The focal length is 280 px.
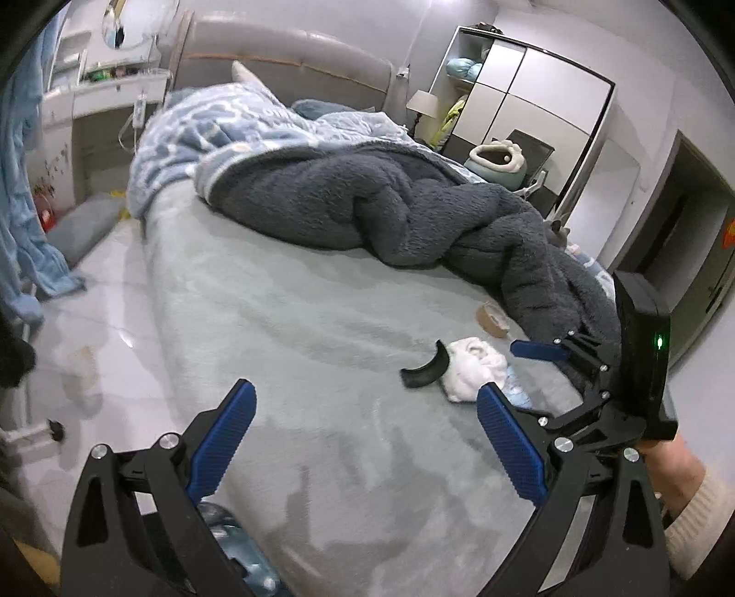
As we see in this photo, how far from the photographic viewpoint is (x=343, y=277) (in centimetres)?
35.4

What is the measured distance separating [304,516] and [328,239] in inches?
12.66

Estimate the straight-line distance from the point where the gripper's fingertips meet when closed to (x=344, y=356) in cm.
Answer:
13.3

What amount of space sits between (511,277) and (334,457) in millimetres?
366

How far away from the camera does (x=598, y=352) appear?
0.19 metres

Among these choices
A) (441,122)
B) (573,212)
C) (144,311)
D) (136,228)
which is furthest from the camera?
(441,122)

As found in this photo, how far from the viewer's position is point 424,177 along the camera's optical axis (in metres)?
0.51

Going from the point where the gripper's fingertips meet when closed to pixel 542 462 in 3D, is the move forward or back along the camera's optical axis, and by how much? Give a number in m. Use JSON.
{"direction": "back", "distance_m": 0.070}

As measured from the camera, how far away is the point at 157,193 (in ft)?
1.44

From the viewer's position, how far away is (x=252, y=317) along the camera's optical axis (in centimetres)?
26.4

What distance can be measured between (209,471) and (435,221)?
398 millimetres

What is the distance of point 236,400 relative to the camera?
95mm

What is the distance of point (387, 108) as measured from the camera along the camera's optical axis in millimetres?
1777

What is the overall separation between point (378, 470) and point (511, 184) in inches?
75.54

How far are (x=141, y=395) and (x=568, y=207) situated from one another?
104.31 inches

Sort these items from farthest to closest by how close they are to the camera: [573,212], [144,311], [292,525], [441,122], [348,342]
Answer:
[441,122], [573,212], [144,311], [348,342], [292,525]

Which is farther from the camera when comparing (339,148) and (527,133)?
(527,133)

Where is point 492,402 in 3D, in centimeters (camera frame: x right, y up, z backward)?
(5.0, -3.9, -9.9)

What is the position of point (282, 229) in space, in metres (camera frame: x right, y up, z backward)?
(-0.109, 0.099, -0.353)

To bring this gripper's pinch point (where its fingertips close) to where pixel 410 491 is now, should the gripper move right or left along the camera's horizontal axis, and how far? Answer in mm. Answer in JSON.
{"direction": "right", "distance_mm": 35}

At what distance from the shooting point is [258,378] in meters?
0.22

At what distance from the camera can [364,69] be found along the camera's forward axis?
1422mm

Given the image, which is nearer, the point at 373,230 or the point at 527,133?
the point at 373,230

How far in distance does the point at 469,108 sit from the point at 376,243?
7.729ft

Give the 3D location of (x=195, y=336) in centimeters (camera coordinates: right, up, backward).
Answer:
(-17.0, -3.3, -24.5)

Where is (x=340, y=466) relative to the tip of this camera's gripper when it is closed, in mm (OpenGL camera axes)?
(-18, -86, -54)

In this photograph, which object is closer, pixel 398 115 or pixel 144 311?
pixel 144 311
